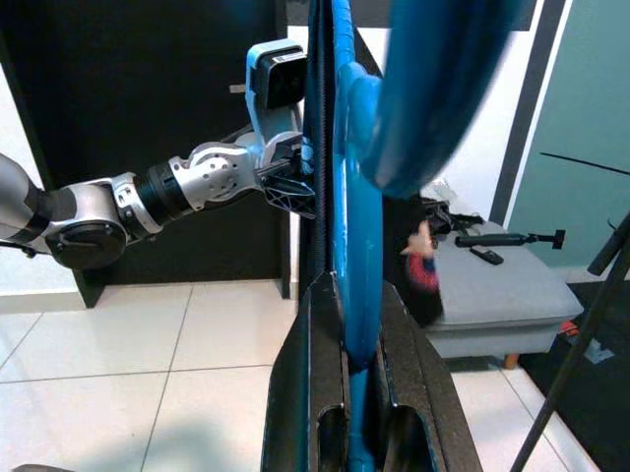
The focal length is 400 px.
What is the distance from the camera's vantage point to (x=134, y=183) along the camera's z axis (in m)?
0.38

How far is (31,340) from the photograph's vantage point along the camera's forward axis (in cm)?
132.5

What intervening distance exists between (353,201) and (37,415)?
1377 mm

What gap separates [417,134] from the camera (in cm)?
6.1

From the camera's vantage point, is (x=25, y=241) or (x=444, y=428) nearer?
(x=444, y=428)

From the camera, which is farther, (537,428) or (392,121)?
(537,428)

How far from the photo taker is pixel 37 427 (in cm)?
105.8

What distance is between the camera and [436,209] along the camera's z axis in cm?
128.0

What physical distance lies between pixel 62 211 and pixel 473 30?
15.06 inches

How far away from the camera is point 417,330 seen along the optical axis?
7.9 cm

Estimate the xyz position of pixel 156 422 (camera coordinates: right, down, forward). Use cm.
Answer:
(-43.5, 52.5, 107.3)

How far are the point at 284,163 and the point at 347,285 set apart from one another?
0.28 meters

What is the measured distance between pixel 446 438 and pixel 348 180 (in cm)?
4.5

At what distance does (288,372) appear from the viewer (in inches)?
2.72

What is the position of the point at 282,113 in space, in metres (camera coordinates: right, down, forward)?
(-0.030, -0.101, 0.347)

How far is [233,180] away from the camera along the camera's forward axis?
0.38m

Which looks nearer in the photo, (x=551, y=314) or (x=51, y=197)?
(x=51, y=197)
